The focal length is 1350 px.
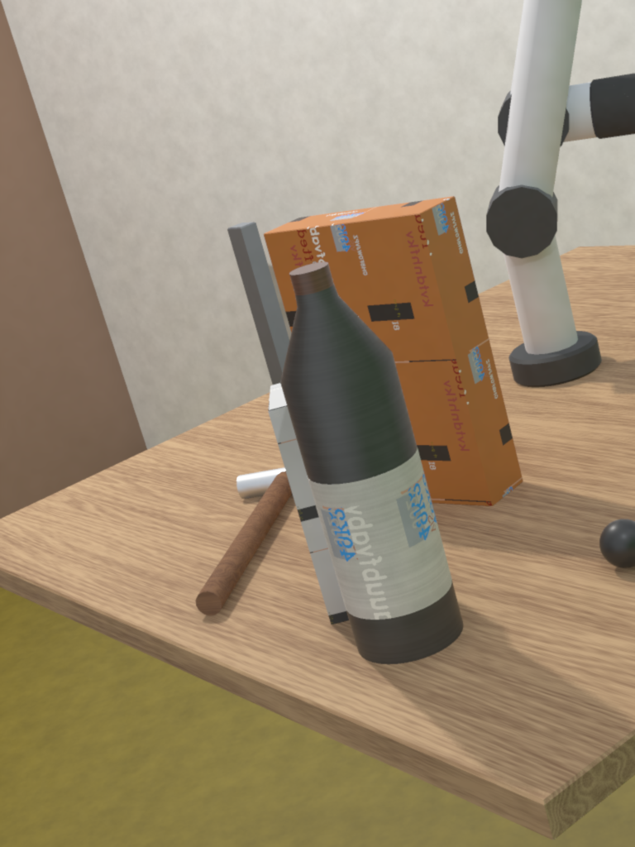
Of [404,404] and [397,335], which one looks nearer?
[404,404]

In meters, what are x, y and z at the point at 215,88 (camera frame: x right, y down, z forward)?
(-0.319, -1.046, 4.202)

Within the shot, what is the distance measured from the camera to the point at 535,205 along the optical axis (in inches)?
60.21

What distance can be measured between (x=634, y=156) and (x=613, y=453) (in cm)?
244.1

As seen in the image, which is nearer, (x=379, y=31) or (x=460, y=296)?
(x=460, y=296)

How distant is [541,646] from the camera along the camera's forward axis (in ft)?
3.329

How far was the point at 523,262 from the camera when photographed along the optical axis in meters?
1.568

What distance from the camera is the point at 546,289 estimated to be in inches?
62.01

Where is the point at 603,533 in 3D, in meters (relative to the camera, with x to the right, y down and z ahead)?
(0.232, 0.090, 1.093)

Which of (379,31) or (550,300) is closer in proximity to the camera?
(550,300)

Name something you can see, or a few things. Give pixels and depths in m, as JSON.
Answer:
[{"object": "hammer", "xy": [246, 537], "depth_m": 1.327}, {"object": "bottle", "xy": [366, 478], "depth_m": 1.001}]

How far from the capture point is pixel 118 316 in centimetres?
479.4

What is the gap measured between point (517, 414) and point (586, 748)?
69.3 centimetres

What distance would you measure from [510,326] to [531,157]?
40.3 cm

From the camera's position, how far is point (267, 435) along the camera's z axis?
1712 millimetres

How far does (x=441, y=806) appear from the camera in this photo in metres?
2.384

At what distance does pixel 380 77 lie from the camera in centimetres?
389.4

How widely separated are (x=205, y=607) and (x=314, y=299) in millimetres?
365
